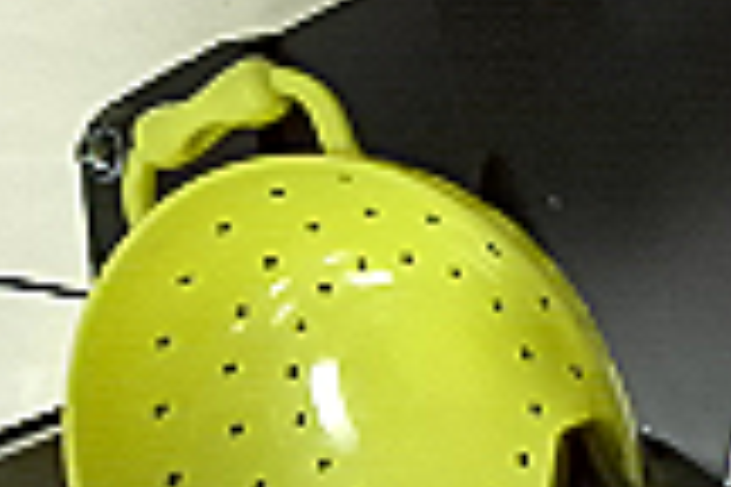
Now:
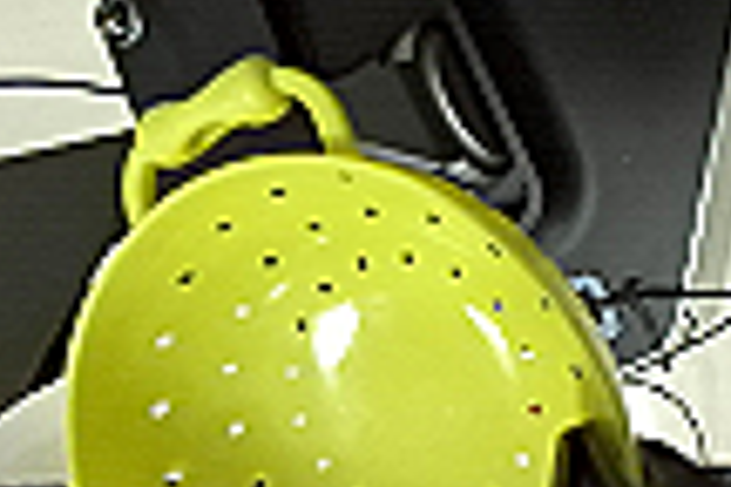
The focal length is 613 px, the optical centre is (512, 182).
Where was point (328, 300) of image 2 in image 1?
moved
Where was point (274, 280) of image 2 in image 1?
moved
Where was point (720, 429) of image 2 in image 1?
out of view
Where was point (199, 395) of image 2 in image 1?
moved
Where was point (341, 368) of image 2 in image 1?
moved
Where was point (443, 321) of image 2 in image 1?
moved
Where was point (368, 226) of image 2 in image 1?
on the gripper
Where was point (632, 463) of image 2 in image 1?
on the gripper
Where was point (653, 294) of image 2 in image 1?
out of view
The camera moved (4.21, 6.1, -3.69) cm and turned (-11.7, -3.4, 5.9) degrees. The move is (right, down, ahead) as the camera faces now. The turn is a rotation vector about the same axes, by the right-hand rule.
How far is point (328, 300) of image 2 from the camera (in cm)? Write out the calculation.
Match in image 1: it moved, so can't triangulate
Depth by eye ≈ 15.9 cm
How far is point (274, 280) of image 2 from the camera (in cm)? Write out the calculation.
Match in image 1: it moved, so can't triangulate
Depth by eye ≈ 15.5 cm
